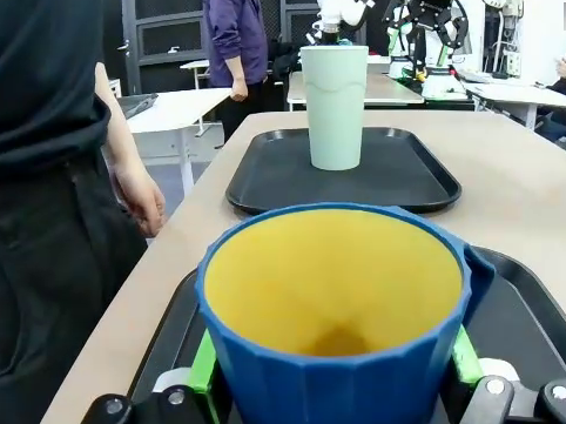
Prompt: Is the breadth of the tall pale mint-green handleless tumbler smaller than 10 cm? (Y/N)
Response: Y

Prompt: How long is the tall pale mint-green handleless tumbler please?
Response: Approximately 15.9 cm

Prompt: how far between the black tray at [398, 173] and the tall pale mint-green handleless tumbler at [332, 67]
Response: Approximately 15.8 cm

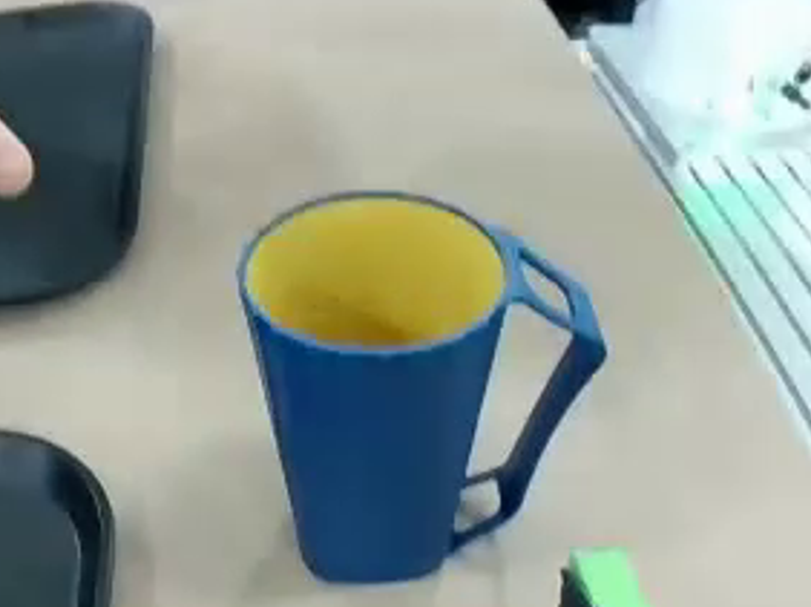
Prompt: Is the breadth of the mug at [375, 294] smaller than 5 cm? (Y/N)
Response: N

